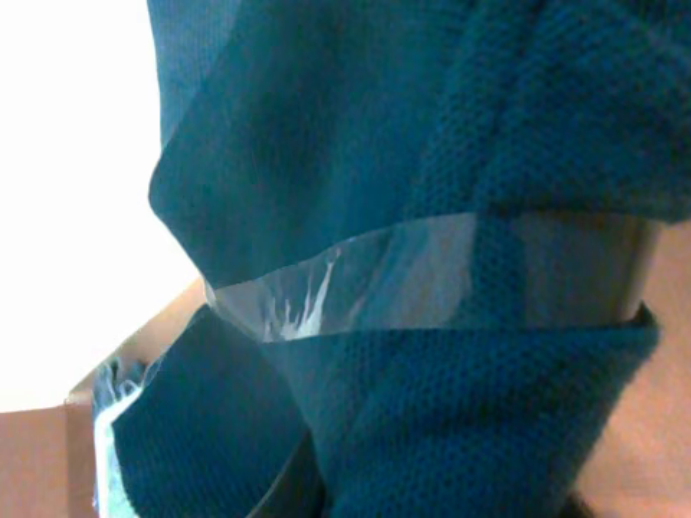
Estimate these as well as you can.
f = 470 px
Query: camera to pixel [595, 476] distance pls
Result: About 12.0 inches from the camera.
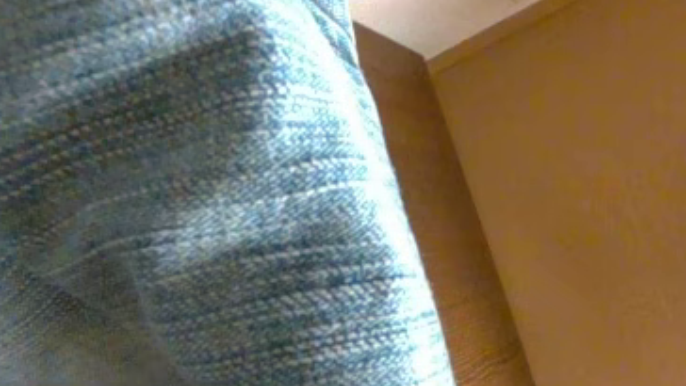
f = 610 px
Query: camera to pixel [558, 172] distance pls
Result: About 29.6 inches from the camera.
